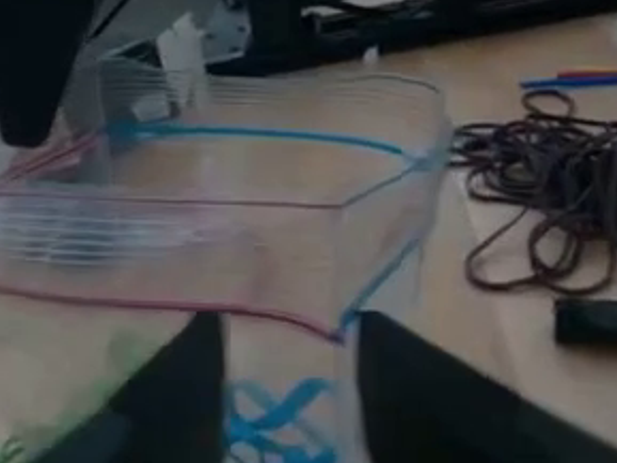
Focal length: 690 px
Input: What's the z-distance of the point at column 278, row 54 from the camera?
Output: It's about 58 cm away.
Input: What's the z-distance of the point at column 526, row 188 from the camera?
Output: It's about 37 cm away.
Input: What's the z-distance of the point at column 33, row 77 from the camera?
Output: It's about 16 cm away.
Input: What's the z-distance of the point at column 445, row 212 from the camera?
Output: It's about 37 cm away.
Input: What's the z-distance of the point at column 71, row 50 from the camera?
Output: It's about 16 cm away.
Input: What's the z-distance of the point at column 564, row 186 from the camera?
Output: It's about 35 cm away.
